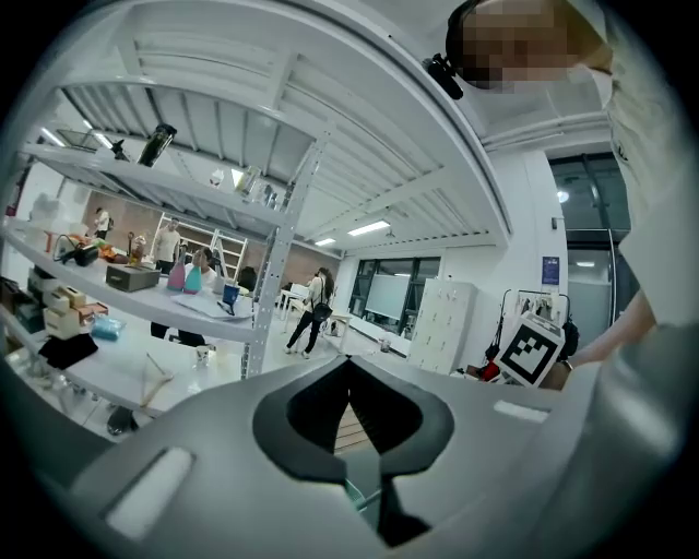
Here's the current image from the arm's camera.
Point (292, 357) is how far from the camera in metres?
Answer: about 2.35 meters
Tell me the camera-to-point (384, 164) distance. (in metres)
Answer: about 1.84 meters
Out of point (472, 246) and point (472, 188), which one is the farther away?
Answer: point (472, 246)
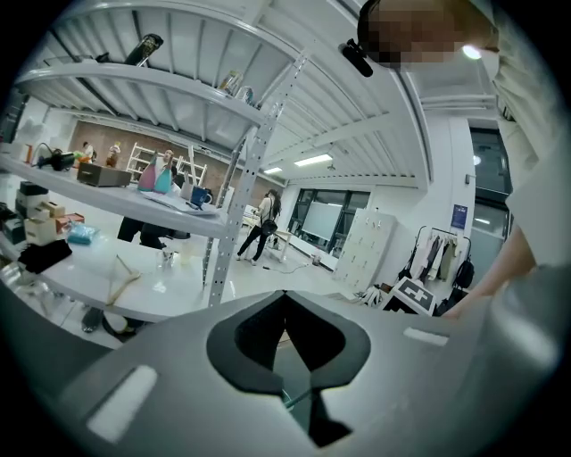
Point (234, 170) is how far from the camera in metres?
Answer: about 0.90 meters
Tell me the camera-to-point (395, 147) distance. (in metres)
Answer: about 1.82 meters
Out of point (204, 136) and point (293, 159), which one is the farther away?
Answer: point (293, 159)
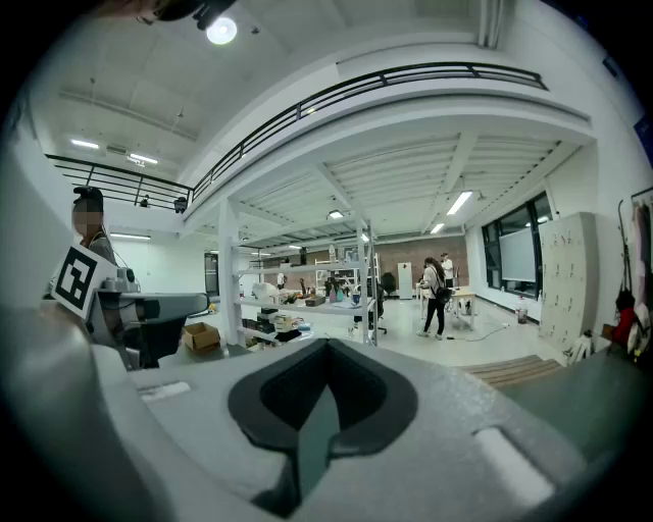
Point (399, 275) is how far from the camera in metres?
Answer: about 5.73 meters
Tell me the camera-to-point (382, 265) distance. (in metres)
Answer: about 5.96 meters
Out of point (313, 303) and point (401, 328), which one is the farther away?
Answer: point (401, 328)
